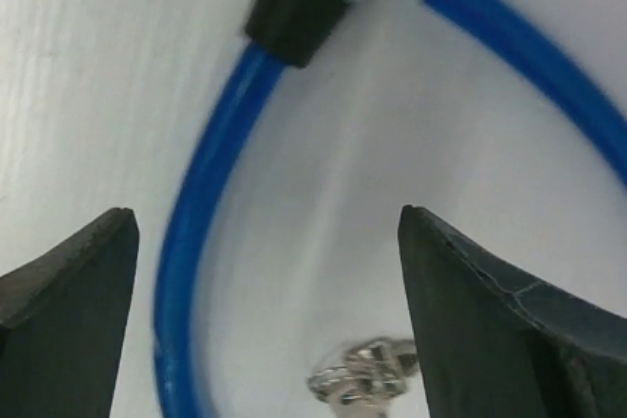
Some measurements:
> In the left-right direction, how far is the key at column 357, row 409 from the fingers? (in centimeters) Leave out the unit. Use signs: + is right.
2.9
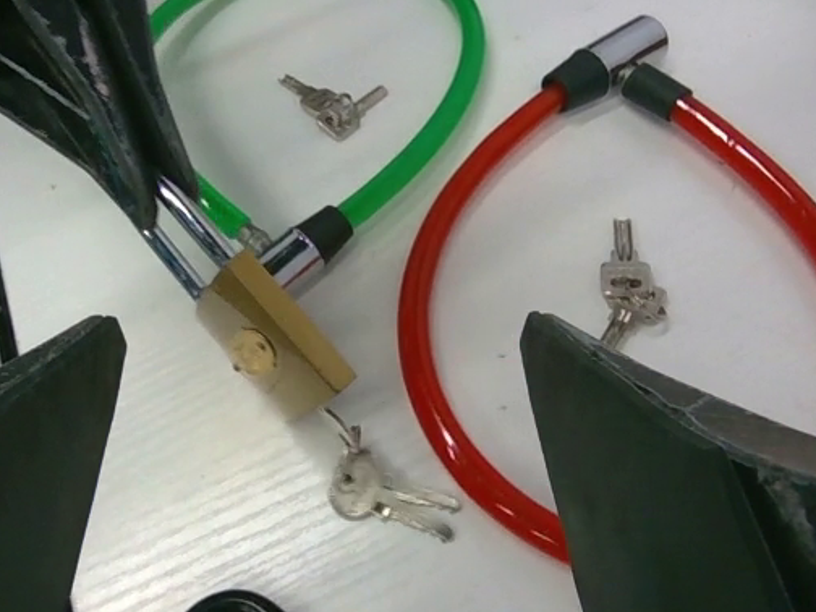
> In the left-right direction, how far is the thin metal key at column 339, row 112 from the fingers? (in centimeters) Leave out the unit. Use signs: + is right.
0.7
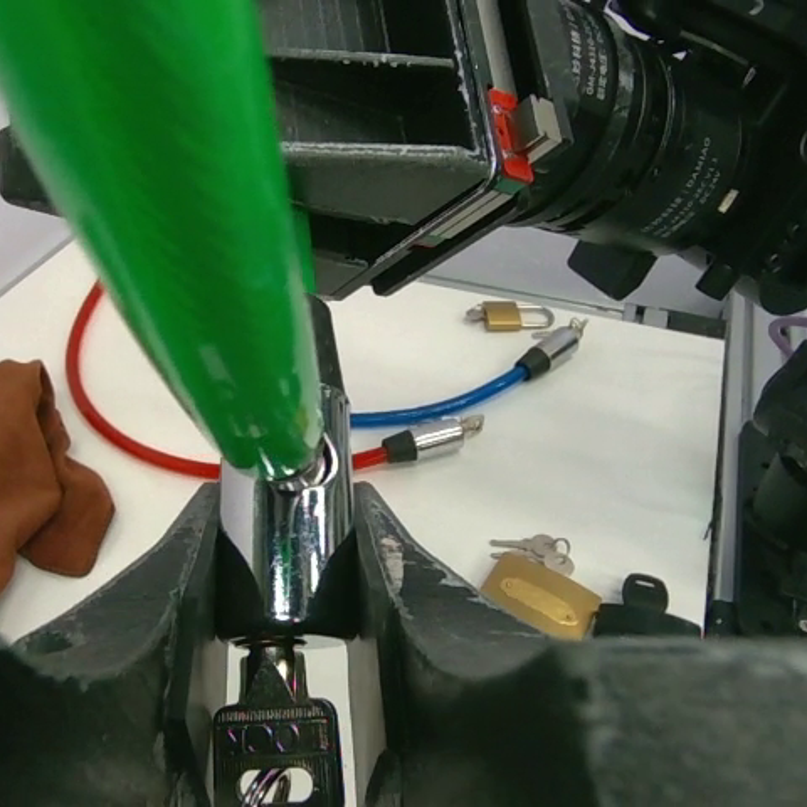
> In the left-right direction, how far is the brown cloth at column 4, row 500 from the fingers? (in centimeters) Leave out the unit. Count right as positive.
-21.5
